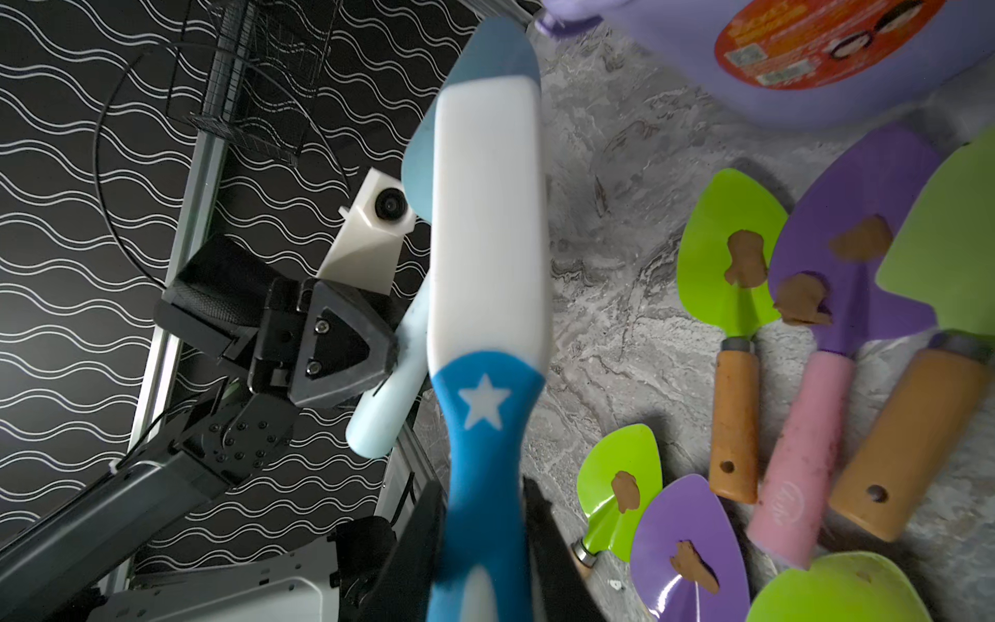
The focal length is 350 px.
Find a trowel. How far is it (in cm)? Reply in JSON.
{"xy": [737, 218], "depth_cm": 23.8}
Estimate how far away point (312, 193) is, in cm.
55.2
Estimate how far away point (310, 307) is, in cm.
19.6
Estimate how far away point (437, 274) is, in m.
0.093
